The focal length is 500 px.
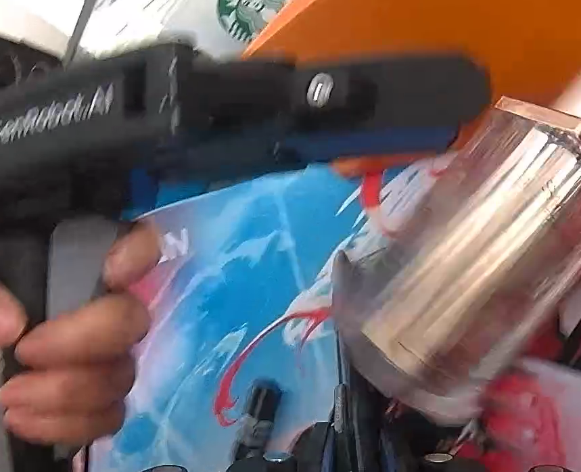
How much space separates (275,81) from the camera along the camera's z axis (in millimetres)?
100

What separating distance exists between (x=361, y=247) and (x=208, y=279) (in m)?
0.197

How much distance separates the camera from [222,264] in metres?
0.413

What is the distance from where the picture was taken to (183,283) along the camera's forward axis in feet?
1.556

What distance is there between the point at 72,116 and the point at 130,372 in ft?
0.370

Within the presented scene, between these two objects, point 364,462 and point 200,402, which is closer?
point 364,462

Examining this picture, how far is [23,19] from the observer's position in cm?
88.9

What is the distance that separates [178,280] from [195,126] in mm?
424

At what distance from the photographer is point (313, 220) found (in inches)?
12.69

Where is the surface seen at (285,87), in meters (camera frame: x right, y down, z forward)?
(-0.002, -0.031, 0.102)

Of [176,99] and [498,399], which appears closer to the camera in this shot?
[176,99]

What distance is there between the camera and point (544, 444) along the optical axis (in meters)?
0.114

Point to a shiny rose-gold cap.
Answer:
(514,245)

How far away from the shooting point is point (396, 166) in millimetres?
278

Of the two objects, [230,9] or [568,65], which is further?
[230,9]

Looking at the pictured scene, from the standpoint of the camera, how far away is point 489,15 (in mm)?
158

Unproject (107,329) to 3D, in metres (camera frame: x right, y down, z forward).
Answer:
(-0.059, 0.028, 0.152)

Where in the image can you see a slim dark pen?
(355, 441)

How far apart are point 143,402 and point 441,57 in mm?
361
